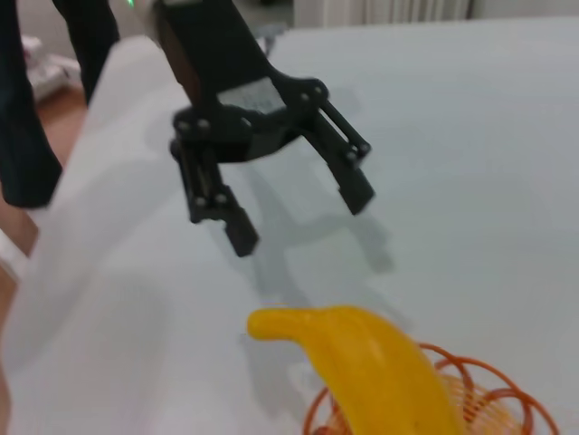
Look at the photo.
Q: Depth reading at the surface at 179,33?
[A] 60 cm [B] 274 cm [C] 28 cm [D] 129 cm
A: C
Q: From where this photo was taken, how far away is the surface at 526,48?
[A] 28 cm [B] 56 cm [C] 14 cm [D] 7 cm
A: B
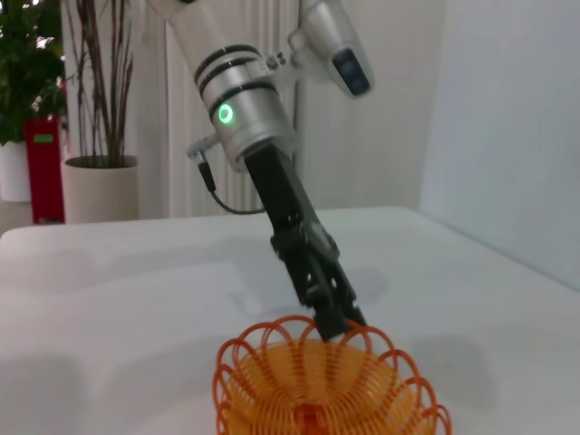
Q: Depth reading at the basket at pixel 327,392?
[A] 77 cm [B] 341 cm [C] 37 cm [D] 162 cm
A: C
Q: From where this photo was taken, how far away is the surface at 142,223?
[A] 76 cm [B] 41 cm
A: A
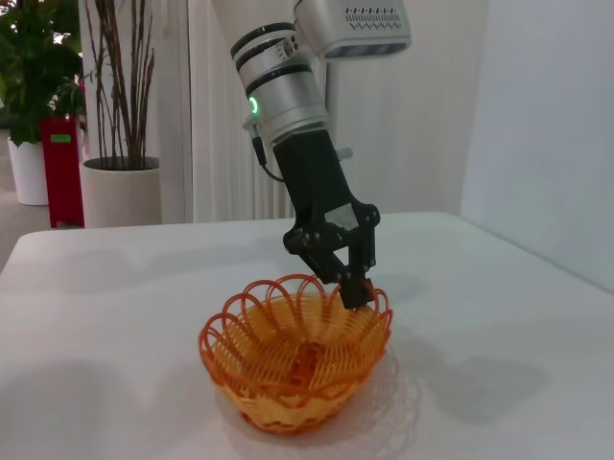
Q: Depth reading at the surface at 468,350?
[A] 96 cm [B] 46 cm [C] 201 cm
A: B
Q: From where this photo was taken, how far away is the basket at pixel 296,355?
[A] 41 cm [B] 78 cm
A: A
